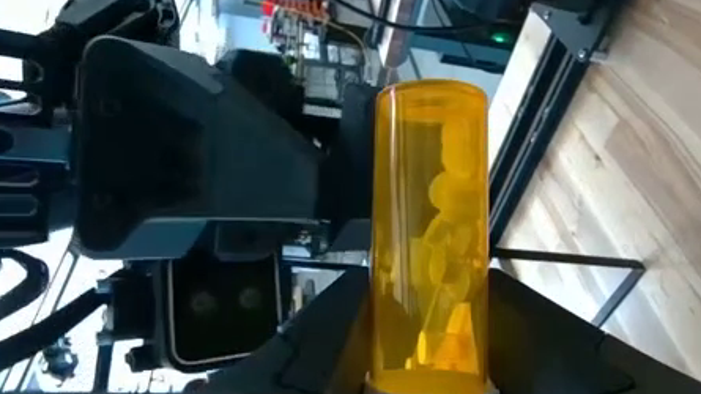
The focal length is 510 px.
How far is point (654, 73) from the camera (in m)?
0.470
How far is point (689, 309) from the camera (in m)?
0.412
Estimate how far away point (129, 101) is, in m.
0.135
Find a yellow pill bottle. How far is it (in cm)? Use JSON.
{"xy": [430, 391], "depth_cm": 8.6}
